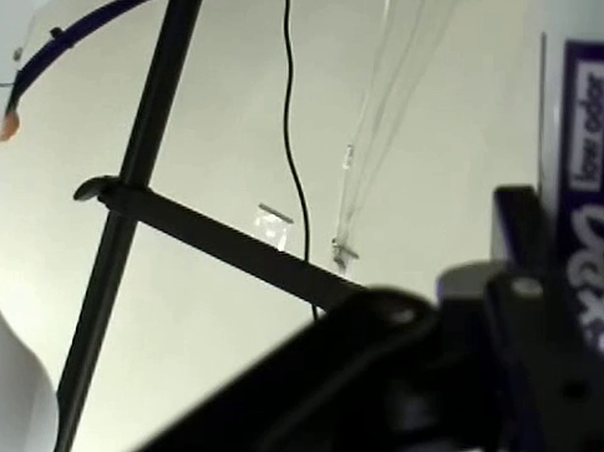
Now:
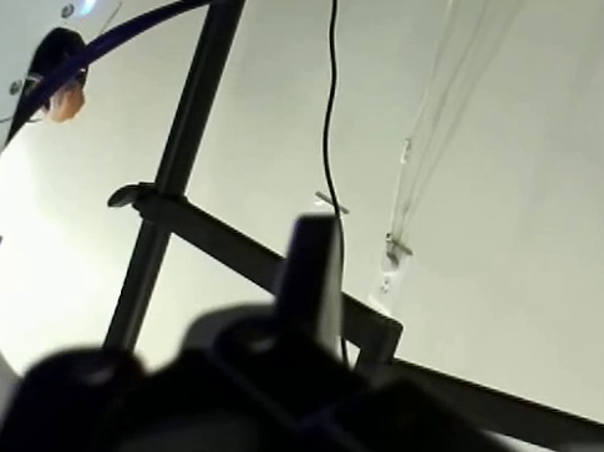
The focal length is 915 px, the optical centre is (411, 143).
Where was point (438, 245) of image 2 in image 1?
[383, 248]
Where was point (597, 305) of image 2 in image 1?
hidden
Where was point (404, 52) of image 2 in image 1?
[341, 63]
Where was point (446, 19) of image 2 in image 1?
[381, 29]
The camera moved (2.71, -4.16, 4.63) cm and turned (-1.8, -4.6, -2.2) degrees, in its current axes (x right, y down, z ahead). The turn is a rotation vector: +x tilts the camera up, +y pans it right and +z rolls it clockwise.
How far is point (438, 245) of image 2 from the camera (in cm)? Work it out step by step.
In image 1: (383, 248)
Lens distortion: small
Without the rotation = (383, 248) rotated by (1.8, 4.6, 2.2) degrees = (453, 219)
Shift in y = 219 − 245 = -26 px
Pixels from centre = 219 − 143 = 76 px
Depth = (focal length × move down − pixels from centre × move ahead) / shift = (915 × (-4.16) − 76 × 4.63) / (-26) = (-3806.4 − 351.88) / (-26) = -4158.28 / (-26) = 159.9 cm
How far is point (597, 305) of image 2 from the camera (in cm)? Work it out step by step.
In image 1: hidden, so can't triangulate
Estimated depth ≈ 134.3 cm
